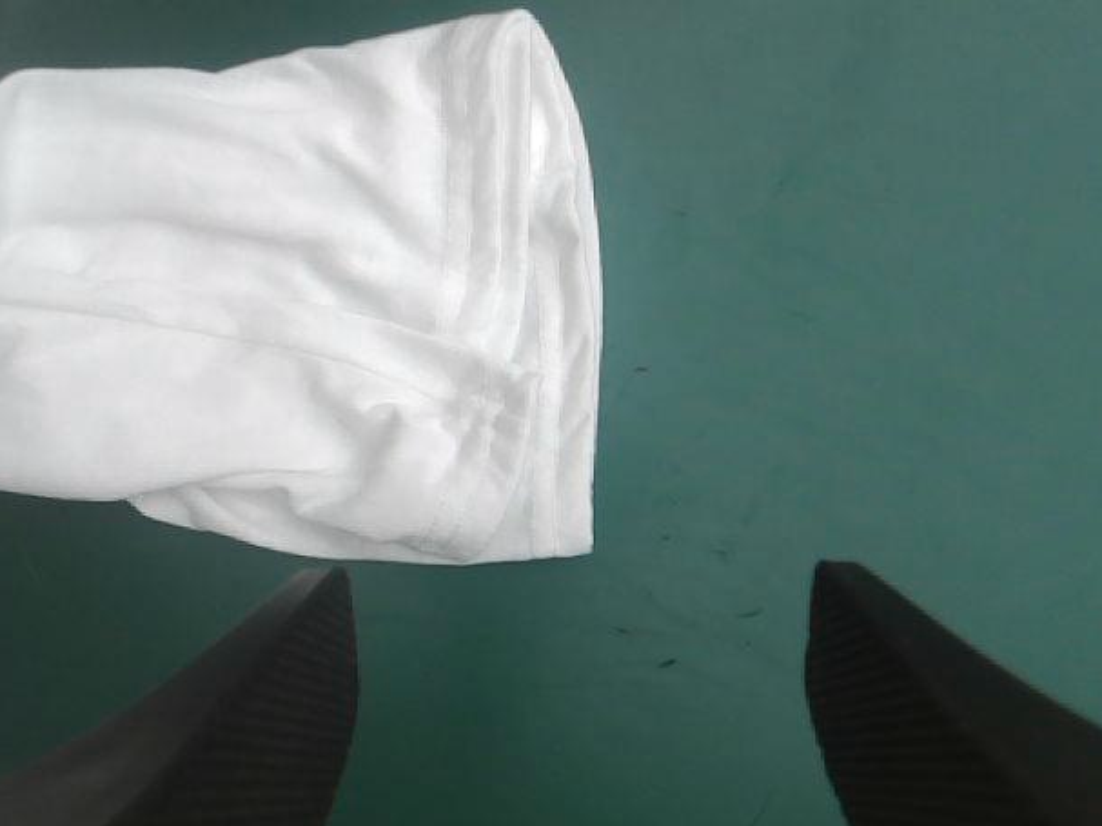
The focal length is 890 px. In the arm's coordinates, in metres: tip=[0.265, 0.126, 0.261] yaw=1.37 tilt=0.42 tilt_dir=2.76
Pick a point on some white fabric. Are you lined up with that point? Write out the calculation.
White fabric: at (293, 289)
Going straight down, the gripper lands at: (521, 515)
Gap right in the picture ≈ -0.076 m
Gap up in the picture ≈ 0.072 m
Picture right, in the arm's axes = (cos(yaw), sin(yaw)) = (cos(1.37), sin(1.37)) = (0.199, 0.980)
Picture up, in the arm's axes = (-sin(yaw), cos(yaw)) = (-0.980, 0.199)
Move = gap right × picture right + gap up × picture up = -0.076 × (0.199, 0.980) + 0.072 × (-0.980, 0.199) = (-0.086, -0.060) m
Goal = tip + move = (0.265, 0.126) + (-0.086, -0.060) = (0.179, 0.066) m
Distance to move = √((-0.086)² + (-0.060)²) = 0.105 m
Lined up (within 0.02 m)? 0.105 ≥ 0.02, so no
